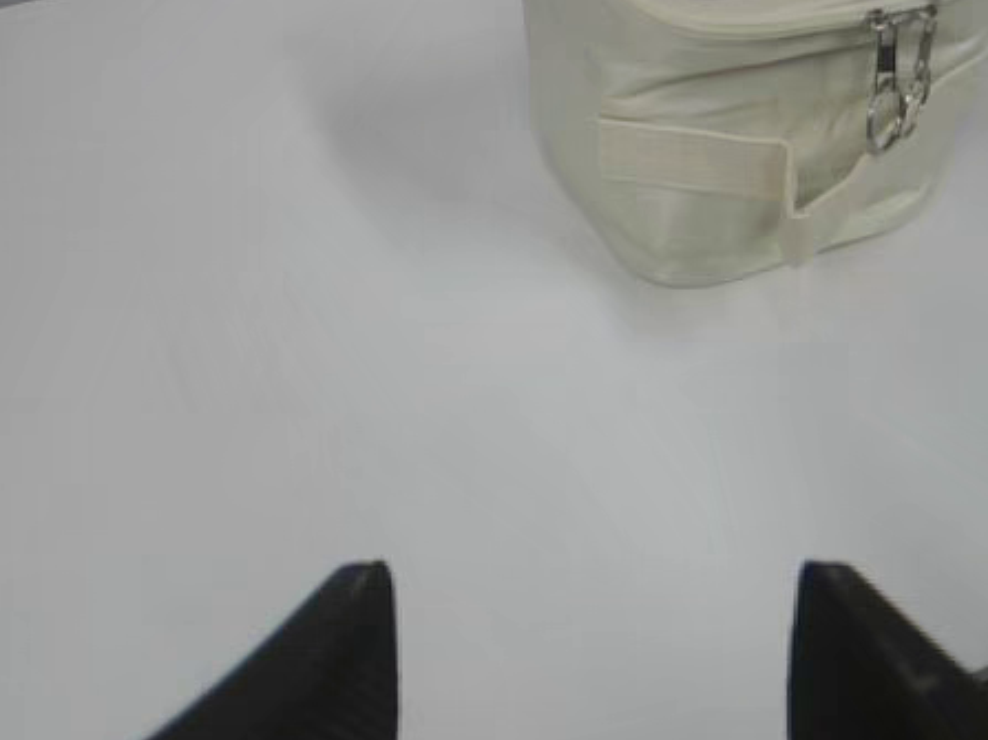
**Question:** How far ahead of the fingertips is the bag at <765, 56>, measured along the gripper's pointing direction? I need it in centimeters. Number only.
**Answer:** 28.6

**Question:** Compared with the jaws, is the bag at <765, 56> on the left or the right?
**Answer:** right

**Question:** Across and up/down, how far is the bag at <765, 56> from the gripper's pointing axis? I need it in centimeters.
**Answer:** right by 6.4, up by 3.3

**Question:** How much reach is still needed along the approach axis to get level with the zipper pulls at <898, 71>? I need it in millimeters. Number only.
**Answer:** 319

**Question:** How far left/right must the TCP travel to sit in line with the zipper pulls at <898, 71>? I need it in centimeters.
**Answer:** right by 11.9

